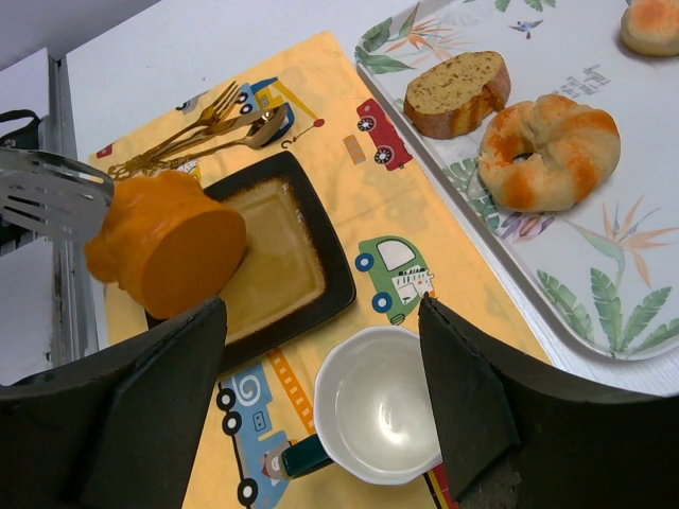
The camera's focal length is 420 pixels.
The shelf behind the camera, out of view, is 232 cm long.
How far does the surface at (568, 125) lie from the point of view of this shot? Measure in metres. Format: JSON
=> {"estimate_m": 0.331}
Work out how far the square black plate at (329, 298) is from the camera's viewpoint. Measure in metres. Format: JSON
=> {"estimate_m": 0.361}
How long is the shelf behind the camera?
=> 232 cm
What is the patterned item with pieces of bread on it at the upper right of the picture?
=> A white tray with a leaf pattern
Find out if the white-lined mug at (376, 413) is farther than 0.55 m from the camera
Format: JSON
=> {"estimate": false}
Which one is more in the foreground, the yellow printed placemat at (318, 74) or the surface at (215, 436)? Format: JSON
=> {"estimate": "surface at (215, 436)"}
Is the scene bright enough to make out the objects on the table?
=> Yes, the scene is well lit and the objects are easy to see.
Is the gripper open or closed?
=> The gripper is open, with a wide gap between its two fingers.
